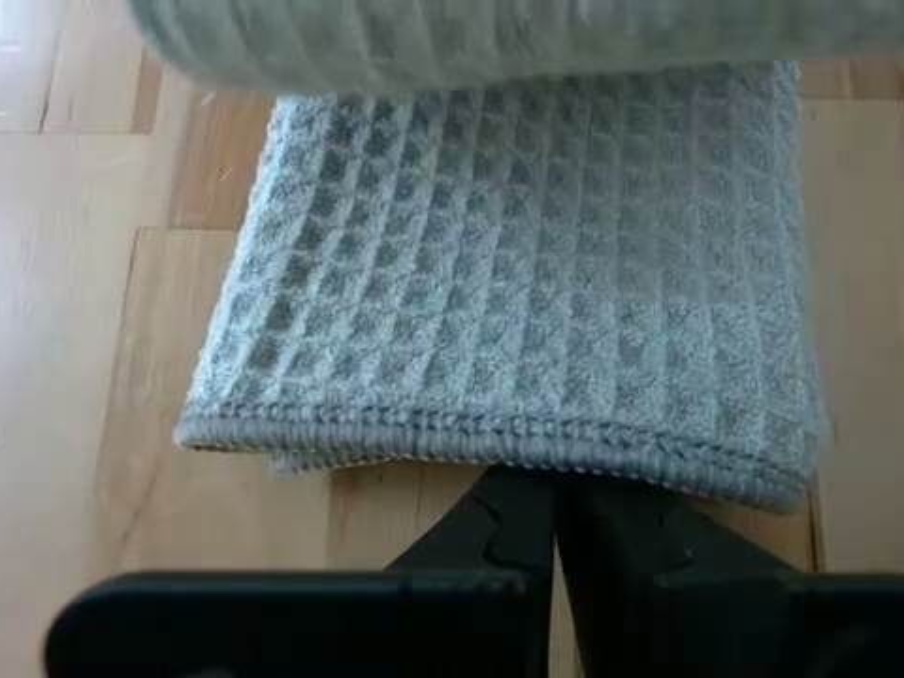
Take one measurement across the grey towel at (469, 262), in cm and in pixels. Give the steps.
Actual size ~ 8.6 cm
Opposite edges: (240, 245), (802, 287)
Apparent size = sqrt((802 - 240)**2 + (287 - 245)**2) = 564 px
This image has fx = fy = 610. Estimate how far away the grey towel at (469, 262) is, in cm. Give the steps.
Distance = focal length * actual size / apparent size = 610 * 8.6 / 564 = 9.3 cm
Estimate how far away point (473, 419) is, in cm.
8.3
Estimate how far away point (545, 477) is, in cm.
8.1
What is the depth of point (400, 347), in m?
0.087
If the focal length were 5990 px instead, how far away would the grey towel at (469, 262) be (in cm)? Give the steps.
Distance = focal length * actual size / apparent size = 5990 * 8.6 / 564 = 91.3 cm
